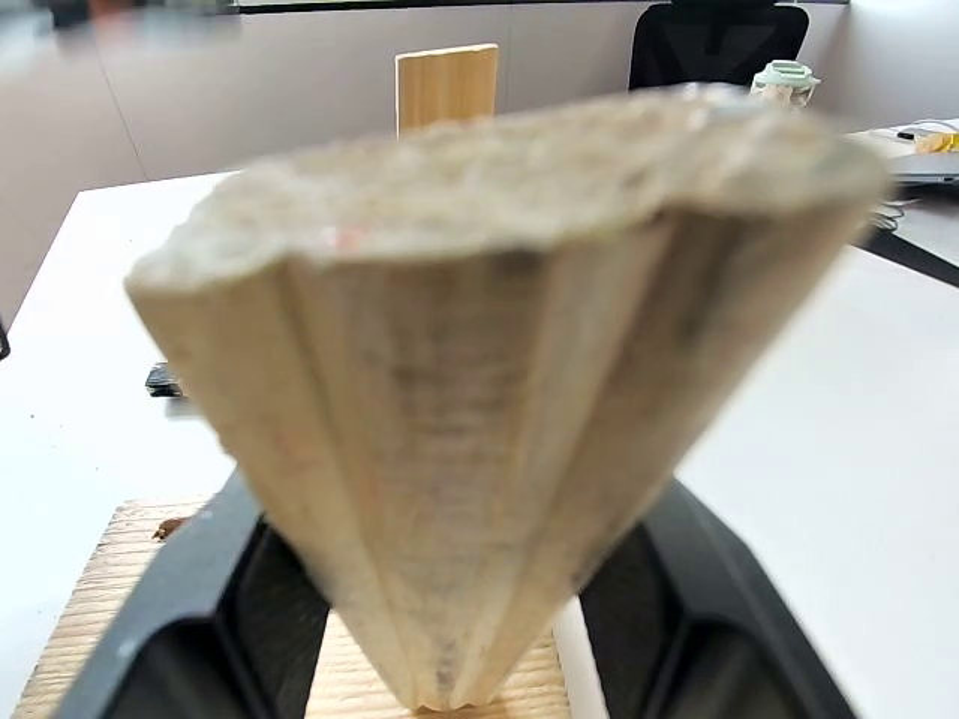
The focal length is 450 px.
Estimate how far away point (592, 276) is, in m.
0.039
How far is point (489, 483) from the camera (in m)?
0.054
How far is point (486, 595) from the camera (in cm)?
6.8
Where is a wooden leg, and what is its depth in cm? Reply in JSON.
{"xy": [480, 390], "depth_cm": 4.5}
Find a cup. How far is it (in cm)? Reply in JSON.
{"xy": [790, 78], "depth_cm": 68.1}
